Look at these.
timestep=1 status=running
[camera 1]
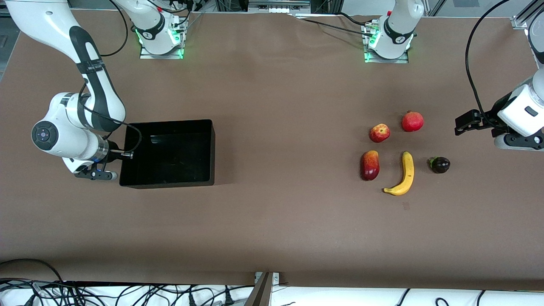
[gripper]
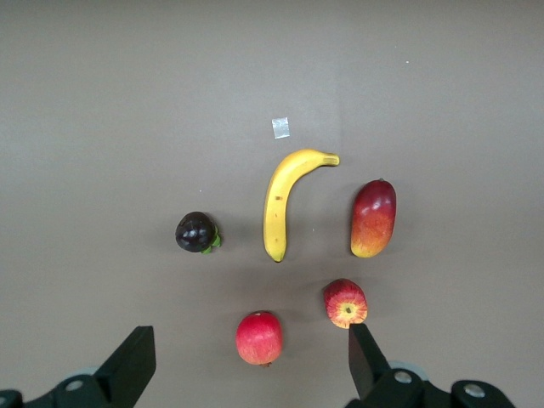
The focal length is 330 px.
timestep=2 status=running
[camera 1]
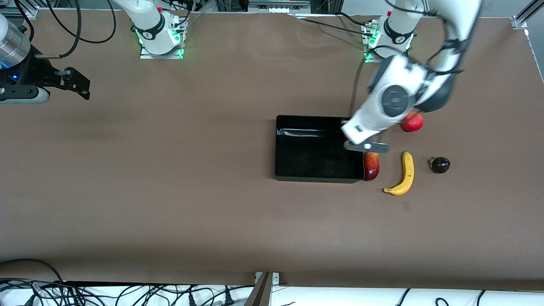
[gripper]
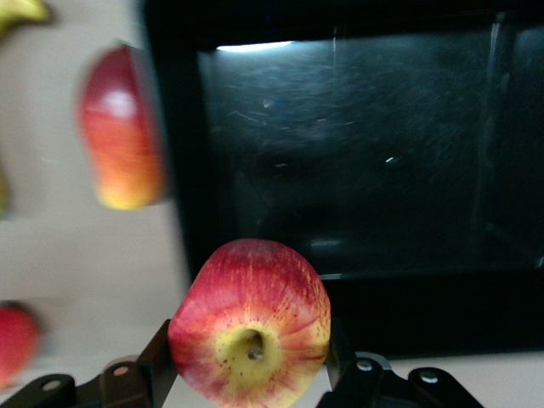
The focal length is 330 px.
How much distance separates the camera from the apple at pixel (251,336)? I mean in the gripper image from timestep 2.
13.1 centimetres
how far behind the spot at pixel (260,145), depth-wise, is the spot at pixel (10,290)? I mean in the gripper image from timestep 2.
5.7 centimetres
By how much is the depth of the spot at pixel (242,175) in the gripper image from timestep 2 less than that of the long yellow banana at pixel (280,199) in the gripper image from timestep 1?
21.1 centimetres
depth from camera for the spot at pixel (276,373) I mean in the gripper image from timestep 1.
58.2 centimetres
